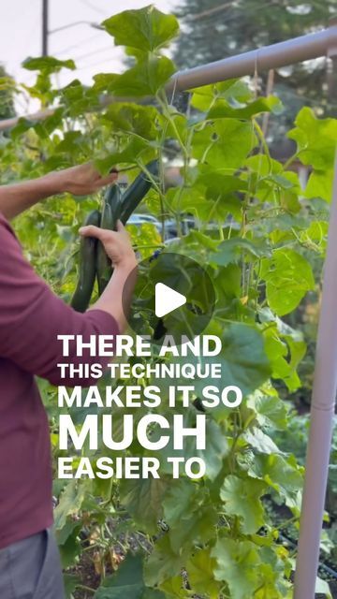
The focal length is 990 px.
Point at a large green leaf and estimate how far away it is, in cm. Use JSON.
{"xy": [142, 29], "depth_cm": 219.0}
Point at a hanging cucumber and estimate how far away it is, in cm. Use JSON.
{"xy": [110, 226], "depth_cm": 238.7}
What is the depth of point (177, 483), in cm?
233.1
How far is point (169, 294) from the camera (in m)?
2.28
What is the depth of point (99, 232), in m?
2.31
